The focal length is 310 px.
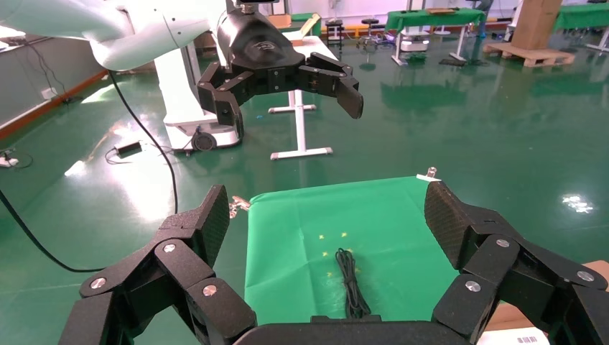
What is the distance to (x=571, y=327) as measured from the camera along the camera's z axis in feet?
0.267

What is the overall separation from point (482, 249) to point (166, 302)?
10.1 cm

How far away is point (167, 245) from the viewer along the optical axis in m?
0.101

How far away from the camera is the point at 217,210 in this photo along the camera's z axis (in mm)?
133

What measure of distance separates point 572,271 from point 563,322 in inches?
0.57

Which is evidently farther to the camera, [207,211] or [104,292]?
[207,211]

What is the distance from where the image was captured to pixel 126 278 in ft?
0.291

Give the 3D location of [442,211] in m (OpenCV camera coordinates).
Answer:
(0.057, 0.015, 0.131)

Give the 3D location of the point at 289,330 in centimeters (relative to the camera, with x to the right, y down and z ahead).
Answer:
(-0.4, 3.4, 6.8)

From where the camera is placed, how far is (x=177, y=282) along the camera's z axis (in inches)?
3.47

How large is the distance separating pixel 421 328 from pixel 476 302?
0.71 inches

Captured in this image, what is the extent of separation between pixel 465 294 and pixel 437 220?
0.063 meters

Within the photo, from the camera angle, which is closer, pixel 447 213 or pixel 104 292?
pixel 104 292

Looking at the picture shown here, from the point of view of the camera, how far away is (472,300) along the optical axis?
0.076m

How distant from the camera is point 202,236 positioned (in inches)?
4.47

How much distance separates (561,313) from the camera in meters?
0.086

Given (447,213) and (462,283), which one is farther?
(447,213)

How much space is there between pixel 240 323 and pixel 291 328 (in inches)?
0.50

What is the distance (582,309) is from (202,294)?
97 millimetres

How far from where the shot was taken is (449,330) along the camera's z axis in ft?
0.220

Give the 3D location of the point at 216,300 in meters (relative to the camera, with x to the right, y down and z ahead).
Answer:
(-0.023, 0.032, 0.079)
